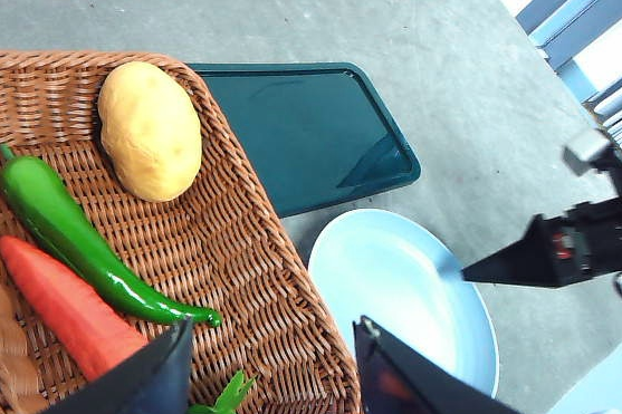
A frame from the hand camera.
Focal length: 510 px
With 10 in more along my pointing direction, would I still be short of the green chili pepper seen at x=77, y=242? No
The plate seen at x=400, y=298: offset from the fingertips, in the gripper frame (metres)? 0.113 m right, 0.148 m down and 0.308 m forward
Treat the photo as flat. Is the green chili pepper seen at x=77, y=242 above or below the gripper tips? Above
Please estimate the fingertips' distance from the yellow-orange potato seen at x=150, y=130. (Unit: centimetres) Roughly 23.4 cm
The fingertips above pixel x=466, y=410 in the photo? Yes
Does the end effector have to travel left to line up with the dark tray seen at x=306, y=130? No
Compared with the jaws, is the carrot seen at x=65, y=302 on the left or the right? Left
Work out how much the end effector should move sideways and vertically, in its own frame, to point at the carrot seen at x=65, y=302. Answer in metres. 0.116 m left and 0.063 m down
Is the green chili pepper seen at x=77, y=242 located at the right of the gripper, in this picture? No
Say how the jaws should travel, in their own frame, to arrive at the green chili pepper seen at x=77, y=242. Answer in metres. 0.116 m left, 0.039 m down and 0.171 m forward
